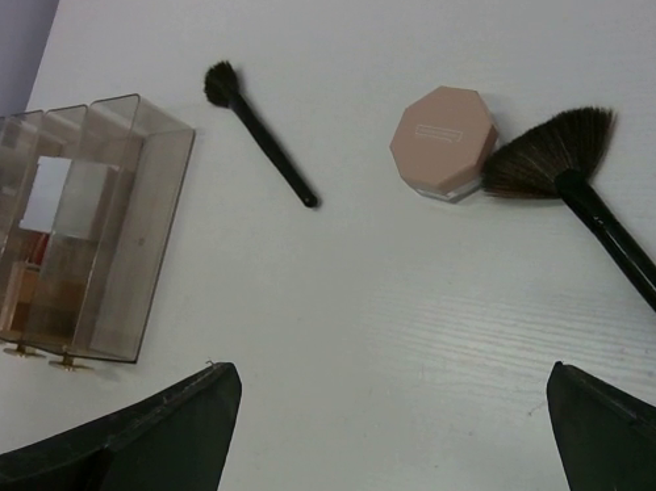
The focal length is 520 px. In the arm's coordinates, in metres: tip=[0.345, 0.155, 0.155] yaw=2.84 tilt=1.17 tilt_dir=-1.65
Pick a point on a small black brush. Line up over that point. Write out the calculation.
Small black brush: at (257, 130)
Where the gripper would land: (529, 404)
Error right in the picture ~ -0.200 m
Error up in the picture ~ 0.224 m
Picture right, in the arm's axes = (cos(yaw), sin(yaw)) = (cos(2.84), sin(2.84)) = (-0.955, 0.297)
Picture up, in the arm's axes = (-sin(yaw), cos(yaw)) = (-0.297, -0.955)
Move = error right * picture right + error up * picture up = -0.200 * (-0.955, 0.297) + 0.224 * (-0.297, -0.955) = (0.124, -0.273) m
Target = tip + move = (0.345, 0.155) + (0.124, -0.273) = (0.469, -0.118) m
Distance to move = sqrt(0.124**2 + (-0.273)**2) = 0.300 m
Lined up already (within 0.02 m)? 0.300 >= 0.02, so no
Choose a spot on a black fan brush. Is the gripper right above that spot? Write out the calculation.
Black fan brush: at (605, 238)
Where the gripper would land: (529, 404)
Error right in the picture ~ 0.048 m
Error up in the picture ~ 0.083 m
Picture right, in the arm's axes = (cos(yaw), sin(yaw)) = (cos(2.84), sin(2.84)) = (-0.955, 0.297)
Picture up, in the arm's axes = (-sin(yaw), cos(yaw)) = (-0.297, -0.955)
Move = error right * picture right + error up * picture up = 0.048 * (-0.955, 0.297) + 0.083 * (-0.297, -0.955) = (-0.070, -0.065) m
Target = tip + move = (0.345, 0.155) + (-0.070, -0.065) = (0.275, 0.090) m
Distance to move = sqrt((-0.070)**2 + (-0.065)**2) = 0.096 m
Lined up (within 0.02 m)? 0.096 >= 0.02, so no
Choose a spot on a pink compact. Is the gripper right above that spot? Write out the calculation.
Pink compact: at (443, 142)
Where the gripper would land: (529, 404)
Error right in the picture ~ -0.033 m
Error up in the picture ~ 0.153 m
Picture right, in the arm's axes = (cos(yaw), sin(yaw)) = (cos(2.84), sin(2.84)) = (-0.955, 0.297)
Picture up, in the arm's axes = (-sin(yaw), cos(yaw)) = (-0.297, -0.955)
Move = error right * picture right + error up * picture up = -0.033 * (-0.955, 0.297) + 0.153 * (-0.297, -0.955) = (-0.014, -0.156) m
Target = tip + move = (0.345, 0.155) + (-0.014, -0.156) = (0.331, -0.001) m
Distance to move = sqrt((-0.014)**2 + (-0.156)**2) = 0.157 m
Lined up (within 0.02 m)? 0.157 >= 0.02, so no
